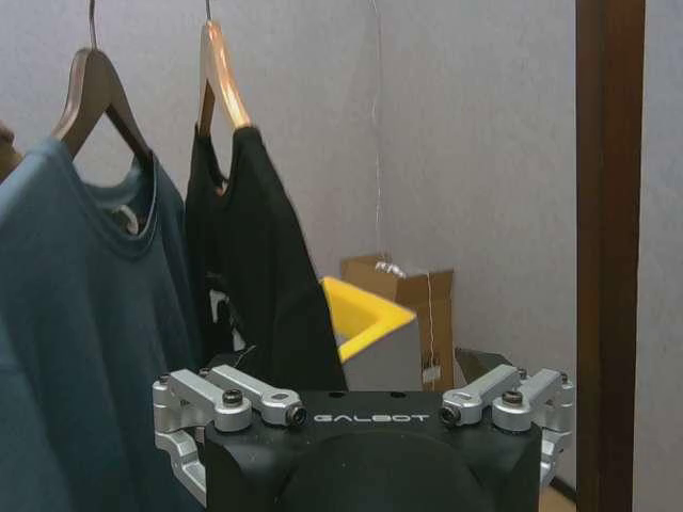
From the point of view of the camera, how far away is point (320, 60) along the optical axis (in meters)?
1.44

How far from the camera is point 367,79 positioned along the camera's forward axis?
1.49 metres
